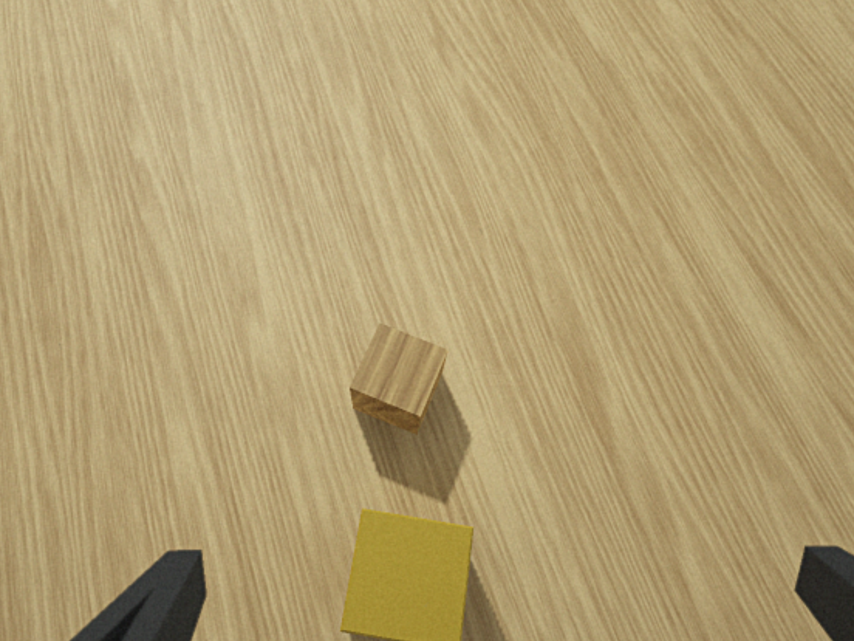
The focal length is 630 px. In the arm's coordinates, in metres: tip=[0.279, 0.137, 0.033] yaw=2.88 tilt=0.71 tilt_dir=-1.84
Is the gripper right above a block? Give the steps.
Block: at (409, 581)
Spot straight below the gripper: (441, 583)
Gap right in the picture ~ -0.009 m
Gap up in the picture ~ 0.001 m
Picture right, in the arm's axes = (cos(yaw), sin(yaw)) = (cos(2.88), sin(2.88)) = (-0.966, 0.259)
Picture up, in the arm's axes = (-sin(yaw), cos(yaw)) = (-0.259, -0.966)
Move = gap right * picture right + gap up * picture up = -0.009 * (-0.966, 0.259) + 0.001 * (-0.259, -0.966) = (0.008, -0.003) m
Target = tip + move = (0.279, 0.137) + (0.008, -0.003) = (0.287, 0.134) m
Length of the move = sqrt(0.008**2 + (-0.003)**2) = 0.009 m
Lined up (within 0.02 m)? 0.009 < 0.02, so yes
